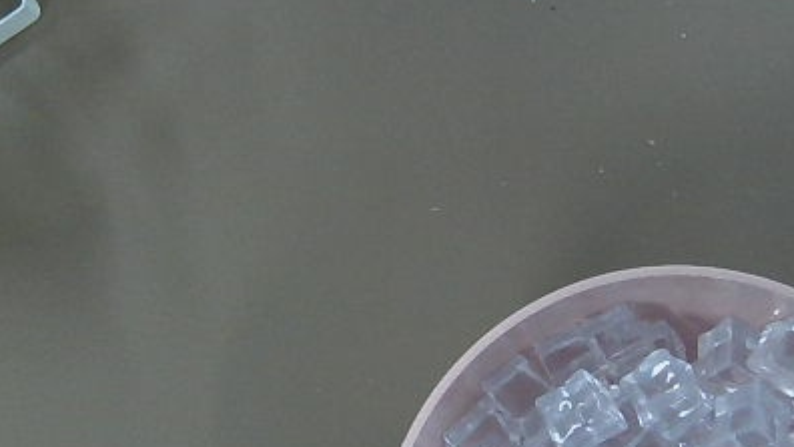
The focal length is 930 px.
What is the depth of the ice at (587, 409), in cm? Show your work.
True span: about 2.5 cm
Opposite edges: (550, 434), (608, 395)
Apparent span = sqrt((608 - 550)^2 + (434 - 395)^2) = 70 px
Distance from the camera = focal length * true span / apparent span = 930 * 2.5 / 70 = 33.2 cm
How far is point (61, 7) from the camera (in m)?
0.427
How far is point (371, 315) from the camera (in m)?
0.409
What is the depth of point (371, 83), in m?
0.416
